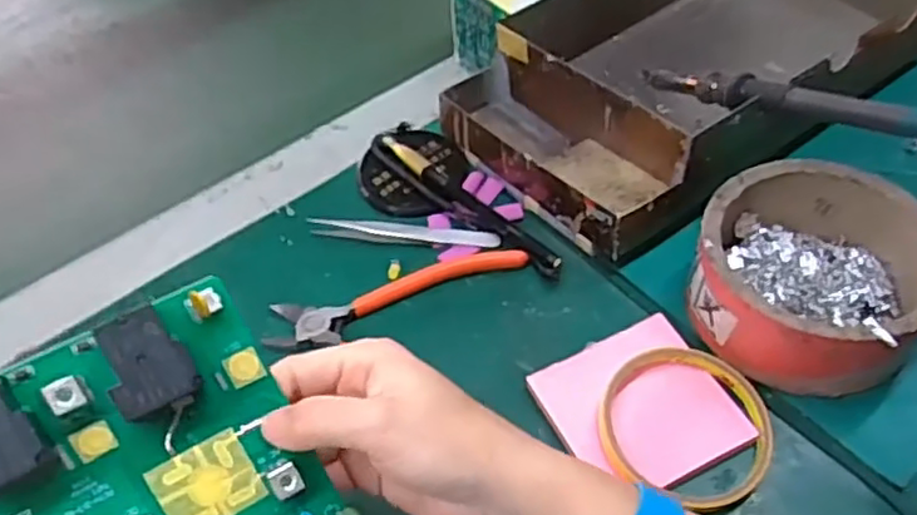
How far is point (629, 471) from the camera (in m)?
0.37
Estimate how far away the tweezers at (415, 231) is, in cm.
46.6
